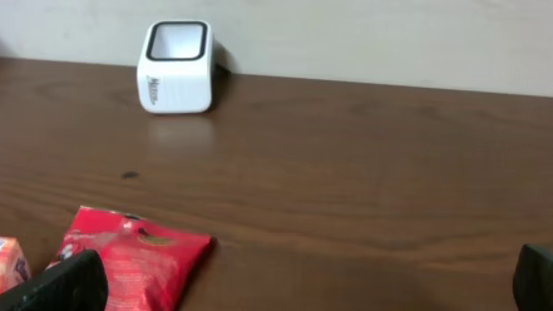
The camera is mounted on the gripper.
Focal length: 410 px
[INFO] the red packet @ (149, 252) separation from fingertips (inches): 8.2
[INFO] the white barcode scanner separation from fingertips (inches): 16.9
